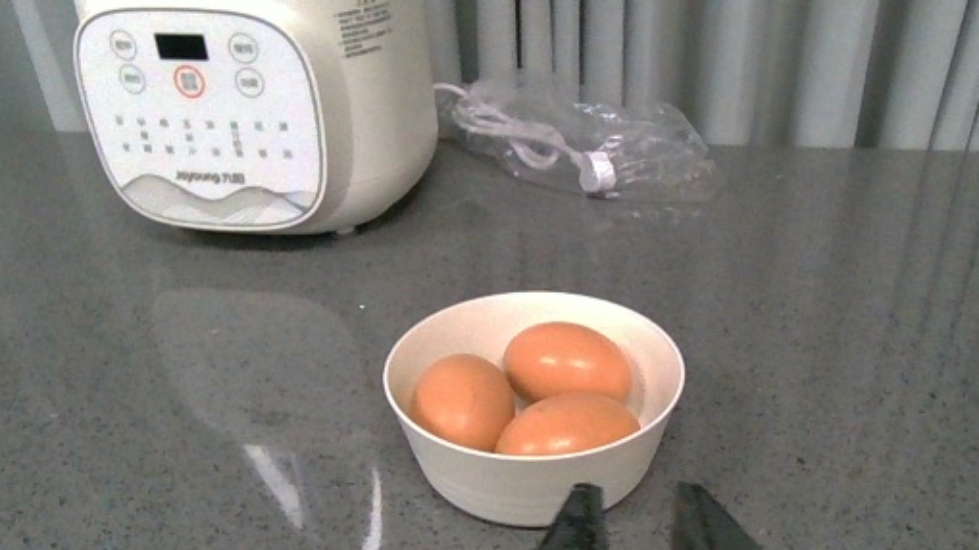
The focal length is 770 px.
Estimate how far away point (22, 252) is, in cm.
50.8
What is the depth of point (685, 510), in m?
0.094
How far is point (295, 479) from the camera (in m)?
0.314
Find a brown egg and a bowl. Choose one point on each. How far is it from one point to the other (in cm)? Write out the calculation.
Brown egg: at (566, 424), depth ~ 27.5 cm
Bowl: at (499, 487), depth ~ 26.8 cm
Gap in the image plane ~ 3.2 cm
Depth gap = 27.5 - 26.8 = 0.7 cm
Total distance = sqrt(gap in the image plane**2 + depth gap**2) = sqrt(3.2**2 + 0.7**2) = 3.3 cm
